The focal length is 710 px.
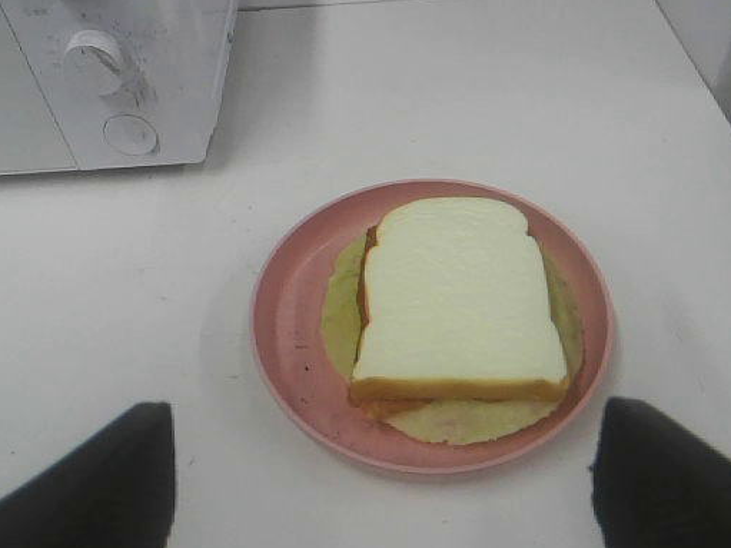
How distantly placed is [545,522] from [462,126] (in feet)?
1.045

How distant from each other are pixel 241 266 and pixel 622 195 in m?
0.271

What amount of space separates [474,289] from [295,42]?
1.207 ft

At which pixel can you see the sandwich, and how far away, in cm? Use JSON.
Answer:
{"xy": [459, 302], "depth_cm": 38.8}

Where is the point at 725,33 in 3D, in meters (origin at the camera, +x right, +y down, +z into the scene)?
(0.279, -0.186, 0.550)

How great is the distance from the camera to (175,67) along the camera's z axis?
46.7 centimetres

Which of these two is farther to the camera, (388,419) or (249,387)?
(249,387)

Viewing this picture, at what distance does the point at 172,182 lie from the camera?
54.1cm

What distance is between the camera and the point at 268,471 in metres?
0.384

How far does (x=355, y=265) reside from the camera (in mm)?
442

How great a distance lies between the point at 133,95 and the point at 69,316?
151 millimetres

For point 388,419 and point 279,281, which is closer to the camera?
point 388,419

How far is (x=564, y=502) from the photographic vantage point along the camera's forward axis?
0.362 meters

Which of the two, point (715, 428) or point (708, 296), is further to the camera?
point (708, 296)

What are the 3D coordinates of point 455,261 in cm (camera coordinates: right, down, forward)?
(5.2, -0.7, 40.7)

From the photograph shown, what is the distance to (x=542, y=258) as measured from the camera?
40.9 cm

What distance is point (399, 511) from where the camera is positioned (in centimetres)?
36.4

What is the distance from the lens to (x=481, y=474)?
37.4cm
